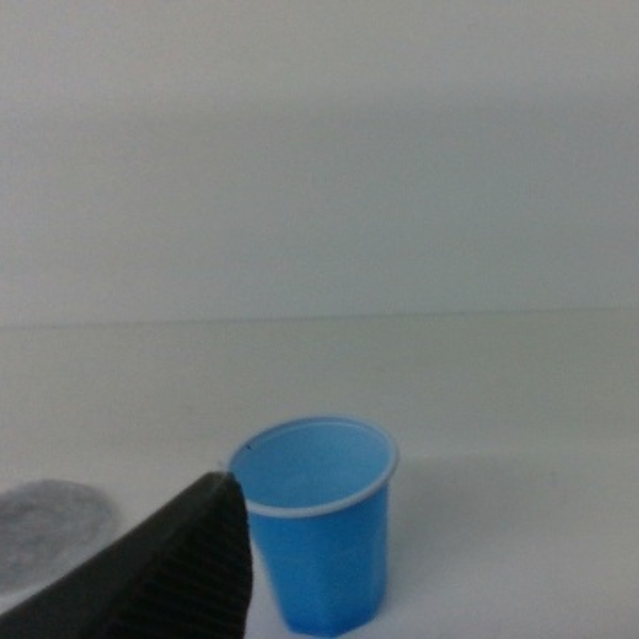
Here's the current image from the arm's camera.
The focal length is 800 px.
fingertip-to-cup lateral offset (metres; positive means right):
-0.059
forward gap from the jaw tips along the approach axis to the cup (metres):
0.163
